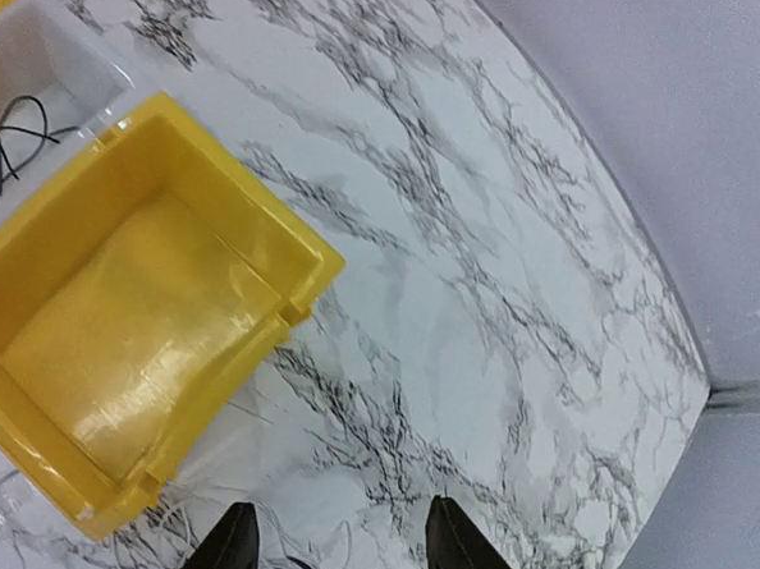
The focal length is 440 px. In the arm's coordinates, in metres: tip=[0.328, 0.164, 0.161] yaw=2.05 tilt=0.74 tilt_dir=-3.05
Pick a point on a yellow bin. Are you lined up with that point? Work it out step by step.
Yellow bin: pixel (104, 324)
Spot straight below the gripper: (254, 448)
Offset right in the picture ≈ -0.087 m
Offset up in the picture ≈ 0.065 m
Picture right, in the arm's axes = (cos(yaw), sin(yaw)) = (cos(2.05), sin(2.05)) = (-0.461, 0.887)
Picture up, in the arm's axes = (-sin(yaw), cos(yaw)) = (-0.887, -0.461)
Move = offset right · picture right + offset up · picture up = -0.087 · (-0.461, 0.887) + 0.065 · (-0.887, -0.461) = (-0.018, -0.107) m
Goal = tip + move = (0.328, 0.164) + (-0.018, -0.107) = (0.310, 0.057) m
Distance to move = √((-0.018)² + (-0.107)²) = 0.109 m
Lined up (within 0.02 m)? 0.109 ≥ 0.02, so no
